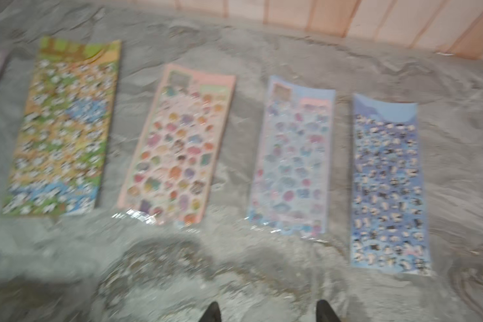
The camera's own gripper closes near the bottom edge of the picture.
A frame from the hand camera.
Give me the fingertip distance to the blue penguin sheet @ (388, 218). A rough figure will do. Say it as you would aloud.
nine inches
